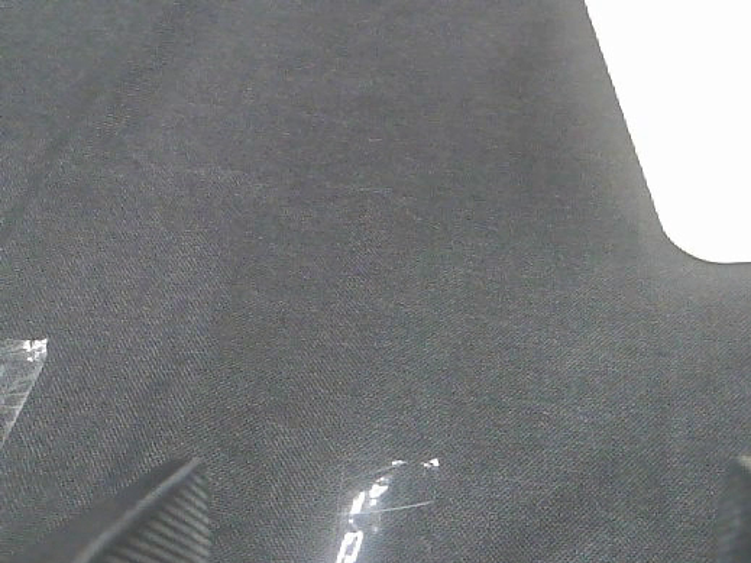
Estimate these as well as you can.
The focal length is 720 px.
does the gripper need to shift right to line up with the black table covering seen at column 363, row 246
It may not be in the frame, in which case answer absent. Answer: Nope
